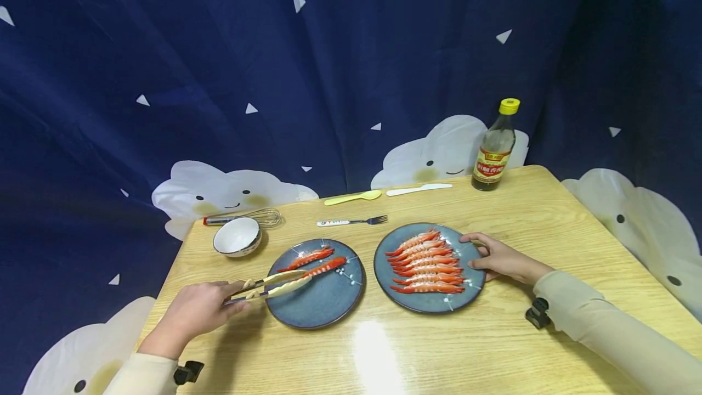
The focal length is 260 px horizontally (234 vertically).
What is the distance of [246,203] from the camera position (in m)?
0.731

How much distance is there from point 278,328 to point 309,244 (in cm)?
19.4

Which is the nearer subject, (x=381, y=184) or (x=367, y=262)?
(x=367, y=262)

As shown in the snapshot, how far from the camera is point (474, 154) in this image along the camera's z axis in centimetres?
64.6

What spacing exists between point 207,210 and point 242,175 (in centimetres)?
19.5

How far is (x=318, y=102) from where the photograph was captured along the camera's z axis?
50.5 centimetres

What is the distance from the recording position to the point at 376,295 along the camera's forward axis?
0.519 metres

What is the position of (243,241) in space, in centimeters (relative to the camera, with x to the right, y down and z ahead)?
(-24.1, 11.4, 60.5)

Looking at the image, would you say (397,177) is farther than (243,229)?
Yes

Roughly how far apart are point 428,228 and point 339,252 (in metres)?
0.204

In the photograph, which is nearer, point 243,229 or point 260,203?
point 243,229

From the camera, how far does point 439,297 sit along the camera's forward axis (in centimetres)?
48.5

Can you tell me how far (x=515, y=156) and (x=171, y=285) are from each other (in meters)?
0.919

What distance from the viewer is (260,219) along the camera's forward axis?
0.686 m

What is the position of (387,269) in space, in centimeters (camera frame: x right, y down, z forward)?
(8.2, 16.4, 53.8)

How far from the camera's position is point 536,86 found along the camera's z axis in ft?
1.656

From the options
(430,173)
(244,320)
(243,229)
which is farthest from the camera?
(430,173)

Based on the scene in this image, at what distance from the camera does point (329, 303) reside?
513 mm

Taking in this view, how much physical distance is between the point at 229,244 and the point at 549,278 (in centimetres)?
61.0

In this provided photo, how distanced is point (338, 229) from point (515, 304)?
0.391 metres

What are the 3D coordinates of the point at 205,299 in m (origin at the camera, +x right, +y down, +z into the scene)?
(-0.210, 0.168, 0.387)

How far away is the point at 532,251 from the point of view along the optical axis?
529 mm

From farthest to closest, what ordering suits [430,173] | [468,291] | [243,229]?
[430,173]
[243,229]
[468,291]
